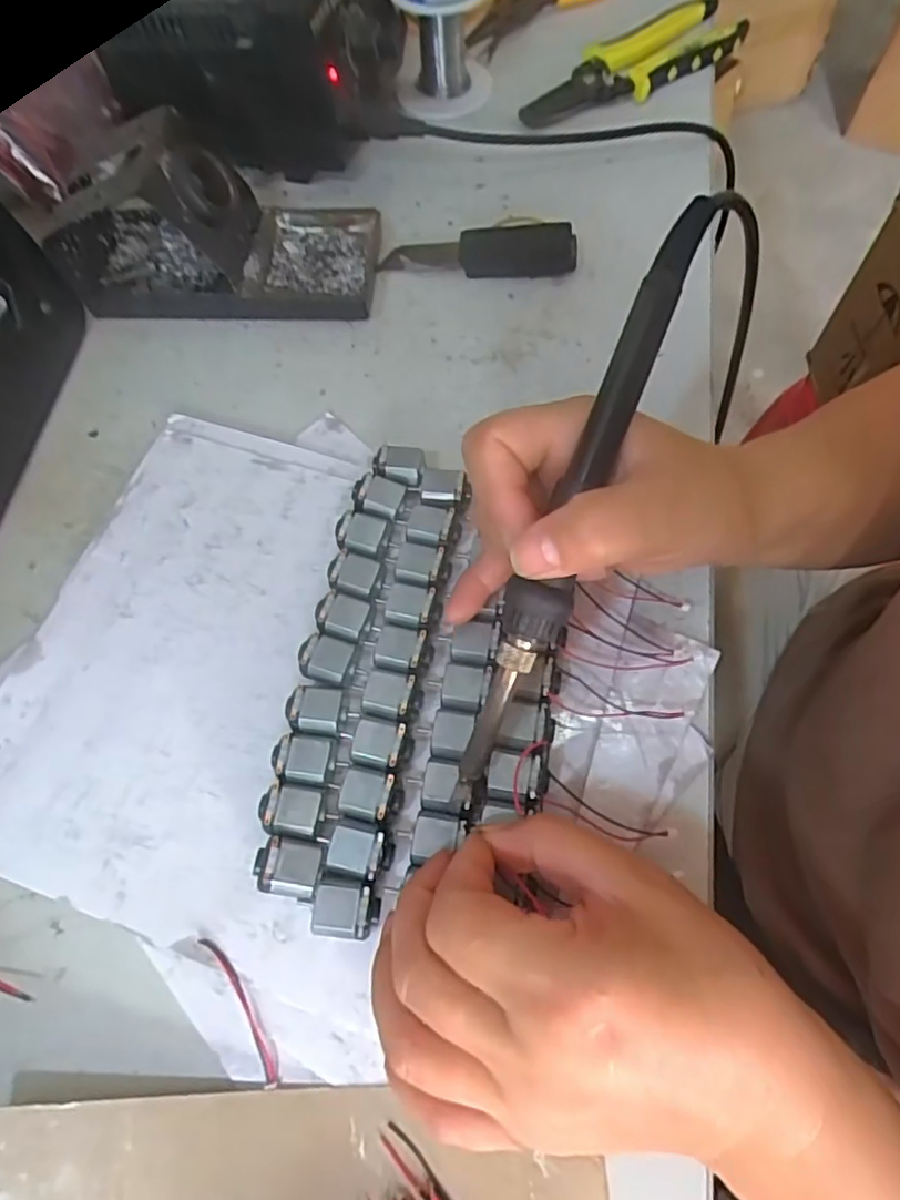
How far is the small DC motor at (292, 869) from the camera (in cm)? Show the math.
Edges: (255, 860), (319, 875)
True size across the view ≈ 2.4 cm
Apparent size = √((319 − 255)² + (875 − 860)²) = 66 px
Focal length ≈ 680 px
Distance = focal length × true size ÷ apparent size = 680 × 2.4 ÷ 66 = 24.7 cm
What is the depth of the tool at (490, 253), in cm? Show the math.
Edges: (379, 263), (577, 262)
True size across the view ≈ 11.0 cm
Apparent size = √((577 − 379)² + (263 − 262)²) = 198 px
Distance = focal length × true size ÷ apparent size = 680 × 11.0 ÷ 198 = 37.8 cm
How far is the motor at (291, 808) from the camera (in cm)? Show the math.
Edges: (259, 811), (320, 811)
True size across the view ≈ 2.3 cm
Apparent size = 320 − 259 = 61 px
Distance = focal length × true size ÷ apparent size = 680 × 2.3 ÷ 61 = 25.6 cm
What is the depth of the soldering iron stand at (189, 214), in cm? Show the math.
Edges: (53, 212), (379, 216)
True size across the view ≈ 17.5 cm
Apparent size = √((379 − 53)² + (216 − 212)²) = 326 px
Distance = focal length × true size ÷ apparent size = 680 × 17.5 ÷ 326 = 36.5 cm
